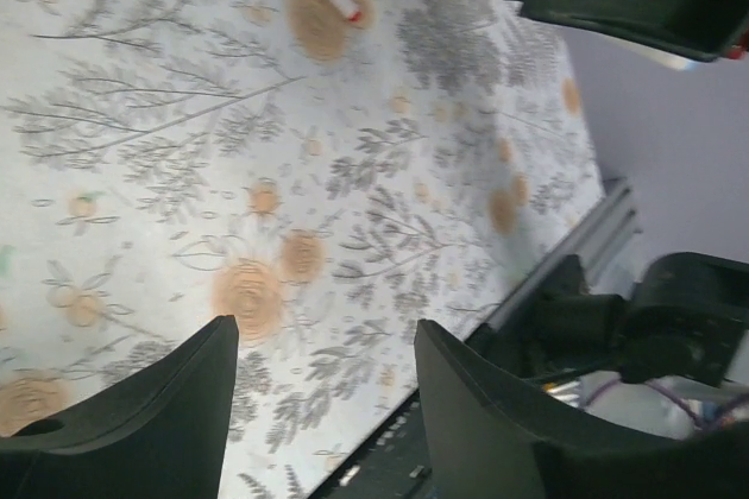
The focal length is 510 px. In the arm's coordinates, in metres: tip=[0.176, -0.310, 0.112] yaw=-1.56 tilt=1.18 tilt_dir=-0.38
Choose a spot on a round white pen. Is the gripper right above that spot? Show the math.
Round white pen: pixel (346, 4)
Where the gripper would land: (169, 332)
Offset right in the picture ≈ 0.096 m
Offset up in the picture ≈ 0.200 m
Picture right, in the arm's axes = (cos(yaw), sin(yaw)) = (cos(-1.56), sin(-1.56)) = (0.011, -1.000)
Picture up, in the arm's axes = (-sin(yaw), cos(yaw)) = (1.000, 0.011)
Move = offset right * picture right + offset up * picture up = 0.096 * (0.011, -1.000) + 0.200 * (1.000, 0.011) = (0.201, -0.094) m
Target = tip + move = (0.176, -0.310) + (0.201, -0.094) = (0.377, -0.404) m
Distance to move = sqrt(0.201^2 + (-0.094)^2) = 0.222 m
Lined up (within 0.02 m)? 0.222 >= 0.02, so no
